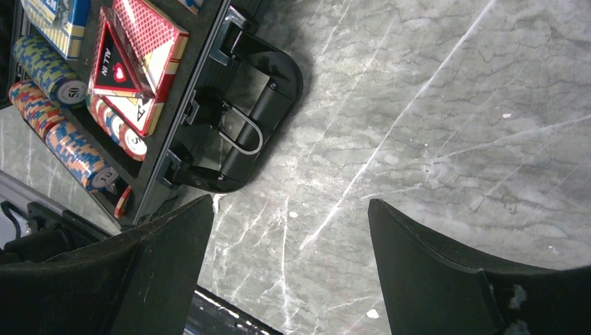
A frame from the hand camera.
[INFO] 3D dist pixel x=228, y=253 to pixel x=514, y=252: 10 inches
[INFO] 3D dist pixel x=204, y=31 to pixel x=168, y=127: 3 inches
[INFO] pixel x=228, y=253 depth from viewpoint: 12 inches
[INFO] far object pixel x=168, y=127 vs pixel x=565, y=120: pixel x=168, y=127
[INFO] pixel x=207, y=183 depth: 10 inches
